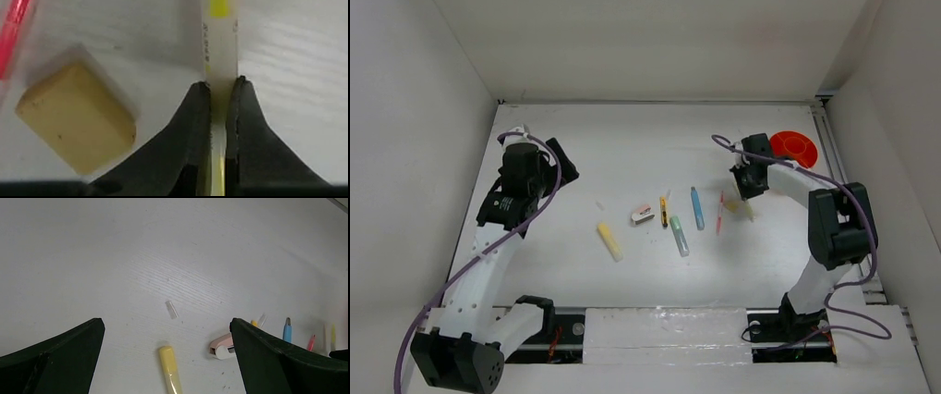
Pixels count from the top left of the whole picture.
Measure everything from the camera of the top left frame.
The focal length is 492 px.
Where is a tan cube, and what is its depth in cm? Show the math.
Pixel: (74, 109)
Edge pixels: (51, 147), (108, 89)
Apparent size = √((108 - 51)² + (147 - 89)²) = 81 px
Physical size ≈ 2.6 cm
Depth = focal length × physical size / apparent size = 492 × 2.6 / 81 = 15.8 cm
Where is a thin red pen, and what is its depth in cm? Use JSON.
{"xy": [4, 39], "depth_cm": 14.7}
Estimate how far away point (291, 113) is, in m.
0.17
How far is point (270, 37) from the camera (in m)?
0.16
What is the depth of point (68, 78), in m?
0.15
